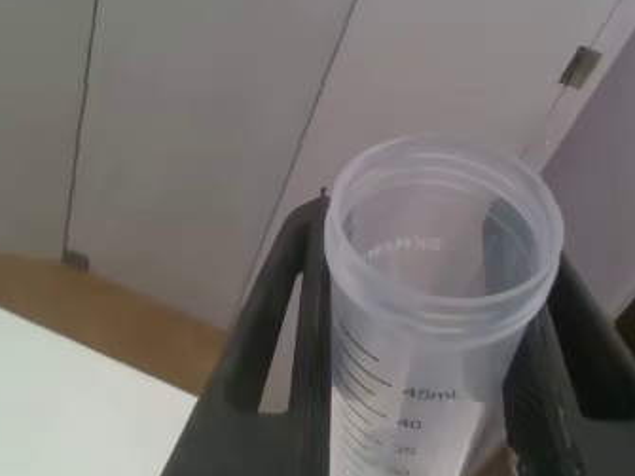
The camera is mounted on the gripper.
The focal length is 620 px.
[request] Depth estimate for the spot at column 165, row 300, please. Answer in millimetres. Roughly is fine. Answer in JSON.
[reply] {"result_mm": 1397}
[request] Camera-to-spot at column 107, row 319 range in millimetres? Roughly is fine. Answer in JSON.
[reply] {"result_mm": 1306}
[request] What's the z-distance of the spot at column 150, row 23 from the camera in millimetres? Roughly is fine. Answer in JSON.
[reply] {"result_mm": 1040}
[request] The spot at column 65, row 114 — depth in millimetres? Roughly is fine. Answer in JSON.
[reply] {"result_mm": 1171}
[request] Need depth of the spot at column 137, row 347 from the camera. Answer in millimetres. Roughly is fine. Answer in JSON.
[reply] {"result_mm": 1276}
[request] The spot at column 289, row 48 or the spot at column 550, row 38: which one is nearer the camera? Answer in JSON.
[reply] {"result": "spot at column 550, row 38"}
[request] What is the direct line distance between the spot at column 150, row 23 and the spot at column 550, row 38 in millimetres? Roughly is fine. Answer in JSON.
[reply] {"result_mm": 667}
